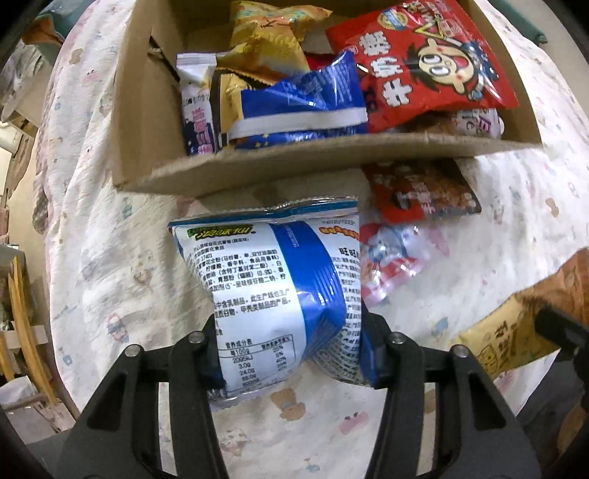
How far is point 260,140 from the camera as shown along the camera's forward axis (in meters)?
0.112

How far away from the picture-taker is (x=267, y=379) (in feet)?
0.230

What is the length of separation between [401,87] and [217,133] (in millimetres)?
122

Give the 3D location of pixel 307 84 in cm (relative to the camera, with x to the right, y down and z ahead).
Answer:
(0.7, -8.5, 10.7)

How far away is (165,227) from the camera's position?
142mm

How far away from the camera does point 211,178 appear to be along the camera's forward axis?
96 millimetres

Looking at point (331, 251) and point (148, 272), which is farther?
point (148, 272)

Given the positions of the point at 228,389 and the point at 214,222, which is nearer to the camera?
the point at 228,389

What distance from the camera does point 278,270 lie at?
0.079m

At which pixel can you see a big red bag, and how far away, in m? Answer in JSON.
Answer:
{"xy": [423, 63], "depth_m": 0.097}

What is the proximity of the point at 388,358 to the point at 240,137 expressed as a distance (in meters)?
0.124

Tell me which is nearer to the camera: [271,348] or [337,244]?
[271,348]

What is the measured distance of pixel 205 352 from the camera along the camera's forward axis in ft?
0.226

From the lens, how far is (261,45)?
10.5cm

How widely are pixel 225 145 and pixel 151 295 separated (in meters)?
0.117

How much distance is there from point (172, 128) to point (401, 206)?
0.158 metres

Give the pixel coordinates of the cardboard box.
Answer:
(258, 168)

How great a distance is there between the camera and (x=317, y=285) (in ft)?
0.256

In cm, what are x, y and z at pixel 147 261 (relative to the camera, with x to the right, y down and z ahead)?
(-10.7, 1.8, 13.8)
